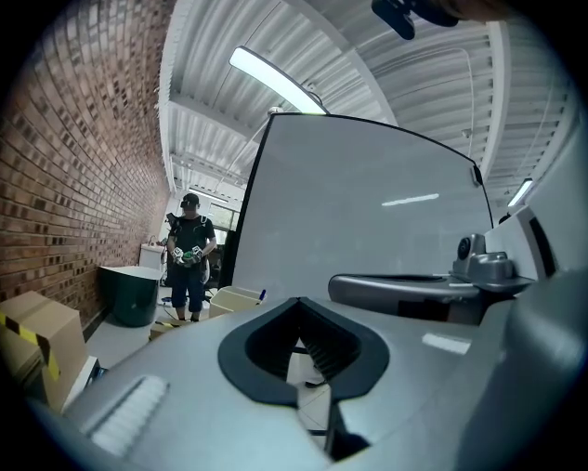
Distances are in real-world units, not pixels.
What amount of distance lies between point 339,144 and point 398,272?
50.0 centimetres

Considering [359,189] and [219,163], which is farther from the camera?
[219,163]

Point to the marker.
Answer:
[261, 295]

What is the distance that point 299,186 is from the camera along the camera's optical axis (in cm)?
44.3

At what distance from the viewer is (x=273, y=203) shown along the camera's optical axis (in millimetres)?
438

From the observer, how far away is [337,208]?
1.372 feet

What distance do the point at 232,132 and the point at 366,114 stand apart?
1.948m

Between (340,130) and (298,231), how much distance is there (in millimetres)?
467

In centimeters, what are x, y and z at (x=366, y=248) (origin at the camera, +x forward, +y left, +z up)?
(38.7, -21.5, -3.9)

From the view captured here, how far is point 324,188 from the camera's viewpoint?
435mm

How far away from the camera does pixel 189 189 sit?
3.317 meters

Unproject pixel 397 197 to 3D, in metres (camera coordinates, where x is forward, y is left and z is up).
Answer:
(0.410, -0.356, 0.131)

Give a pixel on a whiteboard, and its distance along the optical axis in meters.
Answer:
[369,212], 0.408 meters

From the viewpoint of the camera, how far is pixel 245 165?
2875 mm

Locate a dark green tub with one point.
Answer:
(133,293)

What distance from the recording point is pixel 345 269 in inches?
14.99

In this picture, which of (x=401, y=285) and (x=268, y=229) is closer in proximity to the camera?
(x=401, y=285)

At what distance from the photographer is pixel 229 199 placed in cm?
371.3

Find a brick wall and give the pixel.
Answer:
[63, 164]

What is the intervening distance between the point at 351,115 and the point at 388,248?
2059 millimetres

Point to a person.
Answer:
[189,254]
